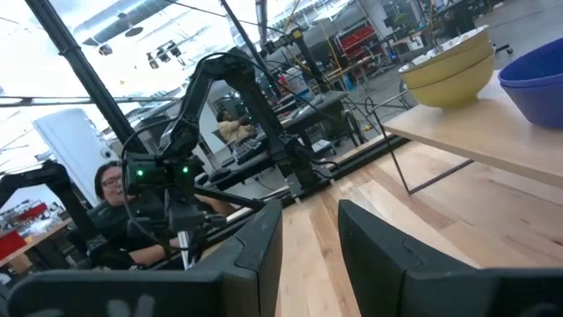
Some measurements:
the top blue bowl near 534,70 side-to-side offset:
Right by 252 millimetres.
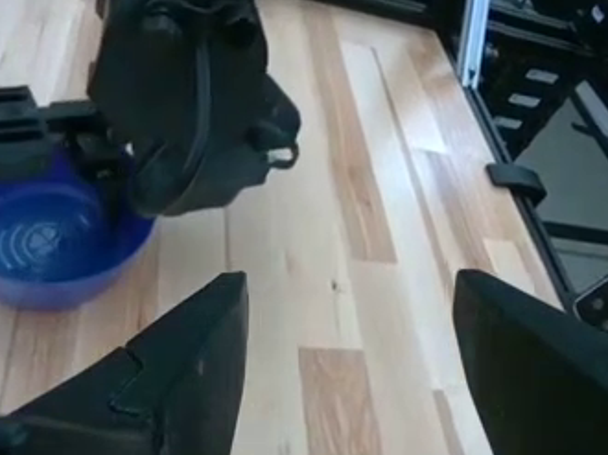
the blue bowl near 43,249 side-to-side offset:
Left by 173 millimetres.
